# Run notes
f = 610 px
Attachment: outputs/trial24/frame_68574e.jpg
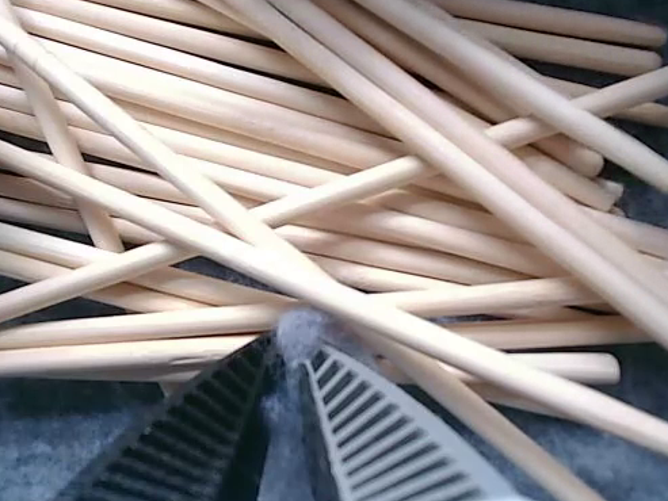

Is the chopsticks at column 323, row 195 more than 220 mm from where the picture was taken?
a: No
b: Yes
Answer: a: No
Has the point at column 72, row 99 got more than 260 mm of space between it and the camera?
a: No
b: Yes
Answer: a: No
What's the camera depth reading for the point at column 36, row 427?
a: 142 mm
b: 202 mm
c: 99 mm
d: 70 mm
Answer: a: 142 mm
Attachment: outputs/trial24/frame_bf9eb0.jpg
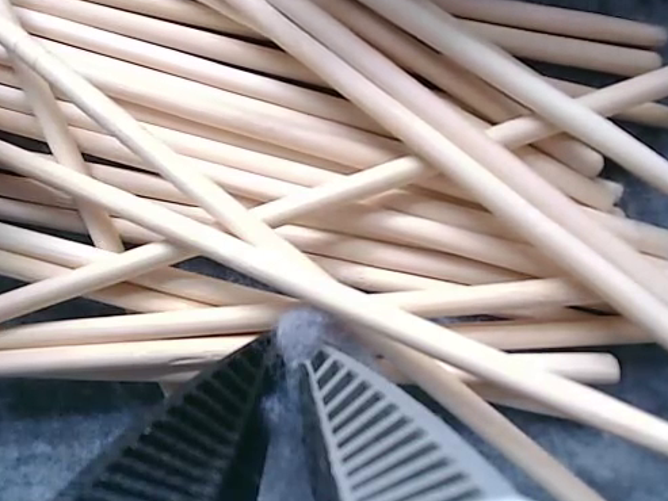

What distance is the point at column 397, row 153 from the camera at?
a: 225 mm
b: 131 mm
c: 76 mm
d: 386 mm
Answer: b: 131 mm
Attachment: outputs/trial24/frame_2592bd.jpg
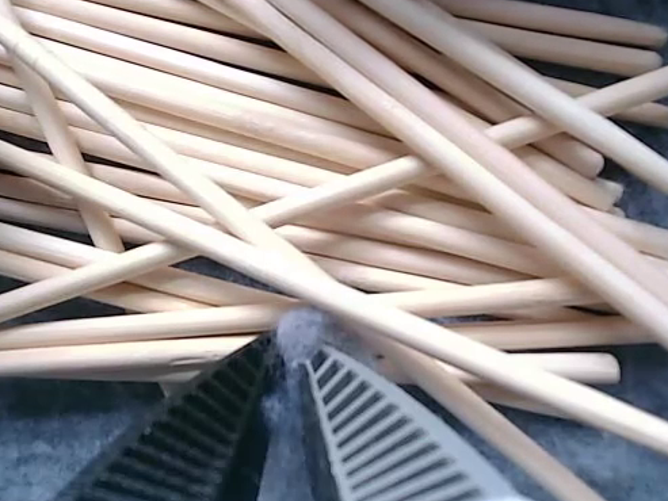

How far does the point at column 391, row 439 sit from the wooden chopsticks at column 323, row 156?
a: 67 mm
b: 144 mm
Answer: a: 67 mm
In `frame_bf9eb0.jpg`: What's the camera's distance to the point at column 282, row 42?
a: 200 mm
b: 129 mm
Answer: b: 129 mm
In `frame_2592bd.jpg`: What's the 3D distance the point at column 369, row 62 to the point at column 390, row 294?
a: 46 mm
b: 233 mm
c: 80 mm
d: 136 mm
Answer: a: 46 mm
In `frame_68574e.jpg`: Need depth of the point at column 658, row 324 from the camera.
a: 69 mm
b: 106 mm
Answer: b: 106 mm
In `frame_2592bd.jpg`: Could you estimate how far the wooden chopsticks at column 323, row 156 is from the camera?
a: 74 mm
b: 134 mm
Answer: b: 134 mm
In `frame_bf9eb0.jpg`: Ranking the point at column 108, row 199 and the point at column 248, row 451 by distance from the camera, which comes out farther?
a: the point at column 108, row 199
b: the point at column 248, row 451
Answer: a: the point at column 108, row 199
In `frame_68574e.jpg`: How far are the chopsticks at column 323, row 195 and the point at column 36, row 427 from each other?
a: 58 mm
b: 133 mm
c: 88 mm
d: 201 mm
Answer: c: 88 mm
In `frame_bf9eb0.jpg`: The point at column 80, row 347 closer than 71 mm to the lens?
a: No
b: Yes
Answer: a: No
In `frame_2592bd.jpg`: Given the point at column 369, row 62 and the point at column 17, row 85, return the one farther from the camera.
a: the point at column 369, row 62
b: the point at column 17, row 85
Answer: b: the point at column 17, row 85
